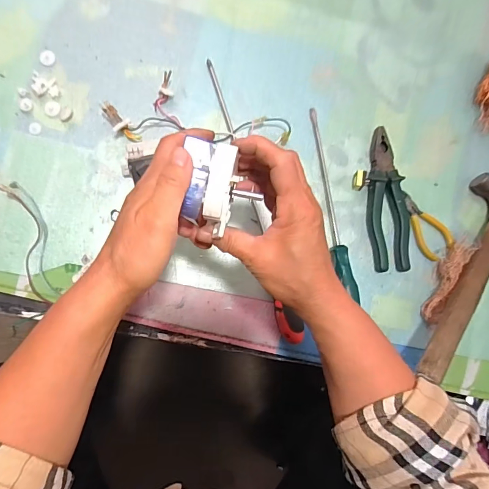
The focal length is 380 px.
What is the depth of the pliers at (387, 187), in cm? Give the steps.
Edges: (382, 126), (387, 270)
Actual span across the line of sight ≈ 19.8 cm
Span in the image = sqrt((387 - 382)^2 + (270 - 126)^2) = 144 px
Depth = focal length * actual span / span in the image = 380 * 19.8 / 144 = 52.2 cm
